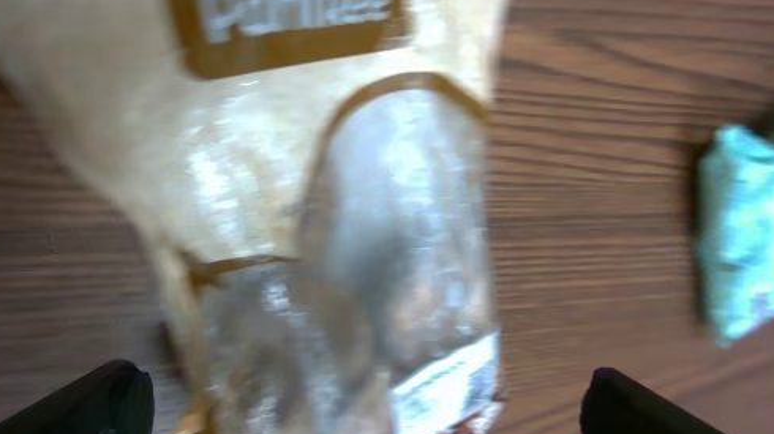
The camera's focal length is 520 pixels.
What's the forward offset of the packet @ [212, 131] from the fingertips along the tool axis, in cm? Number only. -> 6.1
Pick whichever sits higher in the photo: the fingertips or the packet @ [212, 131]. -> the packet @ [212, 131]
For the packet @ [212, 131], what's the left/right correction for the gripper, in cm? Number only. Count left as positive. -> +4.0
